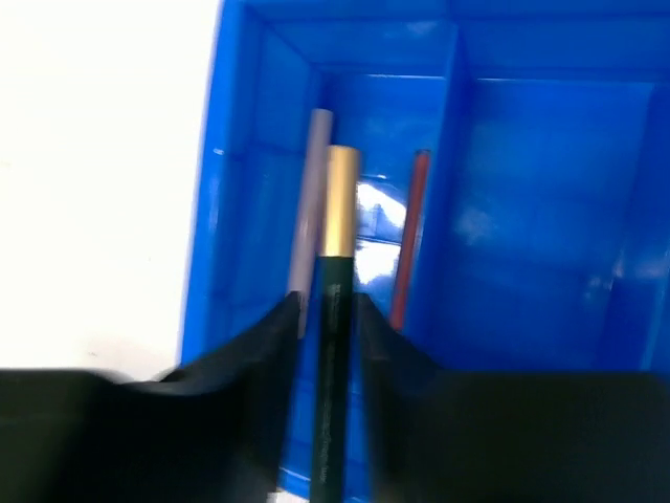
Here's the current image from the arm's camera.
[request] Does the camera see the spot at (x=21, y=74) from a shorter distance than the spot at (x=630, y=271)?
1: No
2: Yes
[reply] 1
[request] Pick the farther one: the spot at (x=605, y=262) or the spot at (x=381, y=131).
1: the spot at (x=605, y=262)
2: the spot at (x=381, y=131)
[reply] 2
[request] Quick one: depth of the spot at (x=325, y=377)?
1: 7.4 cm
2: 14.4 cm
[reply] 2
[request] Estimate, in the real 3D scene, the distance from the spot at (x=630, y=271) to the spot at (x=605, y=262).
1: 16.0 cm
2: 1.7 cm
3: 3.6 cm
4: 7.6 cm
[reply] 2
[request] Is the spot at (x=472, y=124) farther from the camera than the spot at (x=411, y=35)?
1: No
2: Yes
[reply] 2
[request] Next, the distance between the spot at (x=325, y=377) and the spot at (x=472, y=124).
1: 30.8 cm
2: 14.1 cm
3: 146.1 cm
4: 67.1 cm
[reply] 2
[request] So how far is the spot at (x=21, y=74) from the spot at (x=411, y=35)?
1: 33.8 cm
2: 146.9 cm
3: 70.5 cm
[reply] 1
